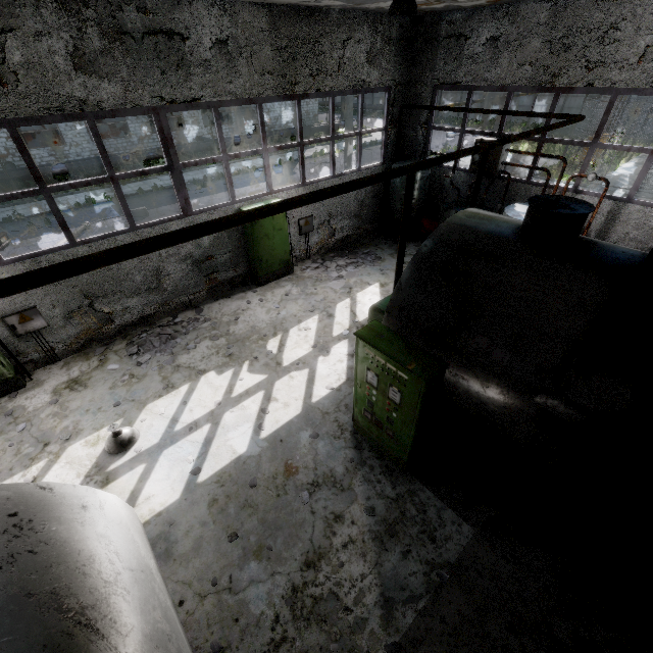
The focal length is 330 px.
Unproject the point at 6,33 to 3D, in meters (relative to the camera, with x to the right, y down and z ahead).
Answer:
(-5.38, -4.93, 5.49)

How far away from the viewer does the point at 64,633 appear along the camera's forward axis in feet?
6.63

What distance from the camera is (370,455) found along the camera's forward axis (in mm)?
6086

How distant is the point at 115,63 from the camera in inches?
257

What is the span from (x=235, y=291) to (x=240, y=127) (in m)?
27.6

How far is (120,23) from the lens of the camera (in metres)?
6.32

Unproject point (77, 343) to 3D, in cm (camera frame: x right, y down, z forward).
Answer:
(-642, 43, 841)

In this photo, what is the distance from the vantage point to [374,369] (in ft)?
16.6

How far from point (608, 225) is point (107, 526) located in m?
12.7

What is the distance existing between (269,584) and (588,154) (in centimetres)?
1240

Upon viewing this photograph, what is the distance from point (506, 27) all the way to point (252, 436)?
12.7 metres

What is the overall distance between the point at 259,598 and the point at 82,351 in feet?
24.6

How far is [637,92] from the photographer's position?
7.86 meters

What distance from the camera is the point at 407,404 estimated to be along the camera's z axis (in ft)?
15.8

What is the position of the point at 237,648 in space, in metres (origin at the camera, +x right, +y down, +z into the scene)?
(-1.12, 4.05, 4.11)

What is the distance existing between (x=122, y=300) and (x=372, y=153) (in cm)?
2483

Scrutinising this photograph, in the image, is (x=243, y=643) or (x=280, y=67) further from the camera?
(x=280, y=67)

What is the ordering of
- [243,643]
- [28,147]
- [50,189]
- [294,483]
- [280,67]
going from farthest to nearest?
[28,147]
[280,67]
[50,189]
[294,483]
[243,643]

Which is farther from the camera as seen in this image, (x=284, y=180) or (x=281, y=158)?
(x=281, y=158)

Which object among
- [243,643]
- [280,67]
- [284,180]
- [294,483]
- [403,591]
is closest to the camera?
[243,643]

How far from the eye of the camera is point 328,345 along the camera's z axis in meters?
8.52

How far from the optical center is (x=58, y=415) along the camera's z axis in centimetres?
698

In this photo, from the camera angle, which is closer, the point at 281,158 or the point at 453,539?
the point at 453,539
